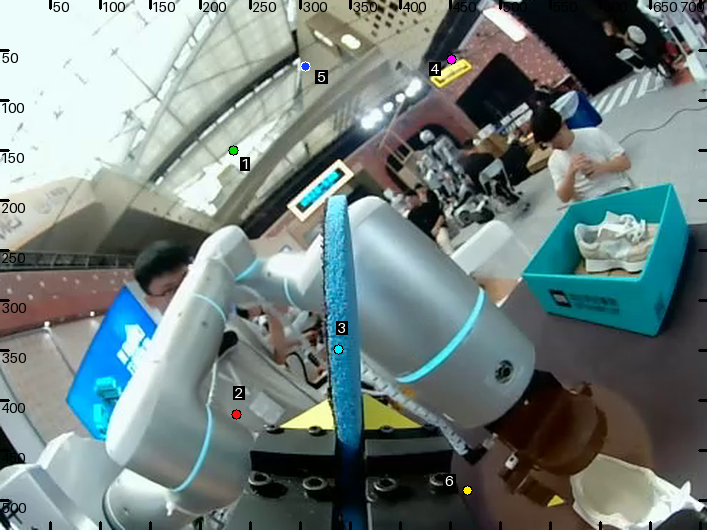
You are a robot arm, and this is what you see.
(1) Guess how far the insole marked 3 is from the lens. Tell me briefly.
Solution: 0.09 m, roughly.
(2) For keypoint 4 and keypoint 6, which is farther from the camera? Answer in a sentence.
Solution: The more distant is keypoint 4.
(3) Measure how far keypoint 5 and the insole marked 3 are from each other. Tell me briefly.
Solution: 7.48 m or so.
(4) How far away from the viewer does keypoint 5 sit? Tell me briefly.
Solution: Approximately 5.86 m.
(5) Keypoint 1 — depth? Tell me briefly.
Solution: 6.23 m, roughly.
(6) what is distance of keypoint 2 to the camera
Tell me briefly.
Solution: Approximately 0.78 m.
